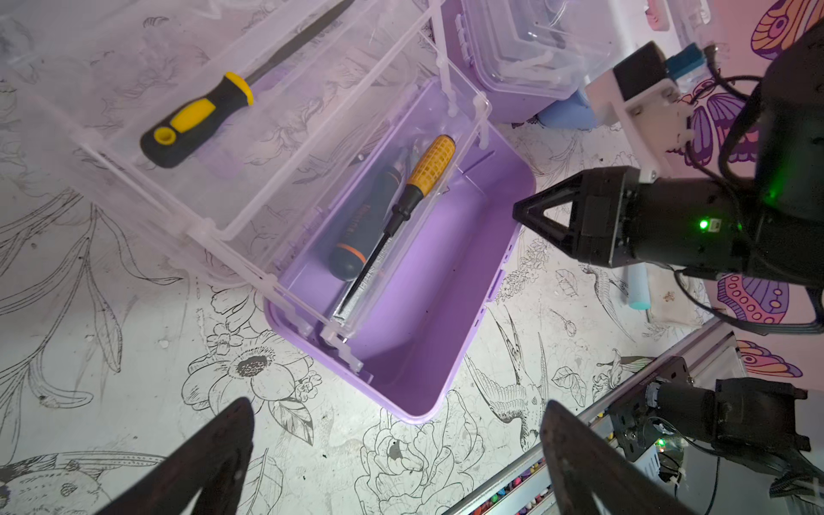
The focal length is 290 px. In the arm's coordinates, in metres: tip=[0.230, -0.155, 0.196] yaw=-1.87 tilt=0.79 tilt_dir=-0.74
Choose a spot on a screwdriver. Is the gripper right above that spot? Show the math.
Screwdriver: at (433, 163)
Going straight down, the gripper lands at: (331, 368)
Offset right in the picture ≈ 0.080 m
Offset up in the picture ≈ 0.160 m
Picture right, in the arm's axes = (cos(yaw), sin(yaw)) = (cos(-1.87), sin(-1.87)) = (-0.295, -0.956)
Picture up, in the arm's axes = (-sin(yaw), cos(yaw)) = (0.956, -0.295)
Move = offset right * picture right + offset up * picture up = 0.080 * (-0.295, -0.956) + 0.160 * (0.956, -0.295) = (0.129, -0.124) m
New position = tip + move = (0.230, -0.155) + (0.129, -0.124) = (0.359, -0.279) m
Length of the move = sqrt(0.129^2 + (-0.124)^2) = 0.179 m
Lined up (within 0.02 m)? 0.179 >= 0.02, so no
